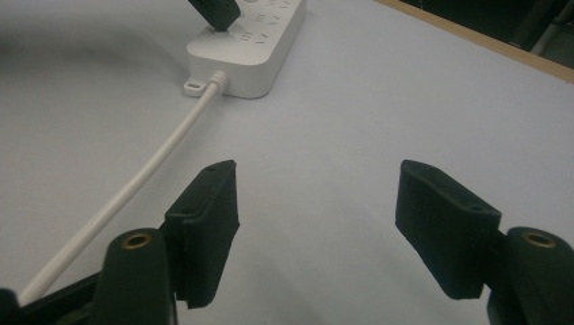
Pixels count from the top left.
the power strip at <251, 46> observed depth (millimetres): 239
the spot at pixel <313, 252>-to-spot at pixel <67, 67> depth gap (millimetres): 97
the spot at pixel <229, 14>-the spot at pixel <378, 34> closer to camera: spot at pixel <229, 14>
sensor-to-spot at pixel <249, 73> distance (millimetres): 225
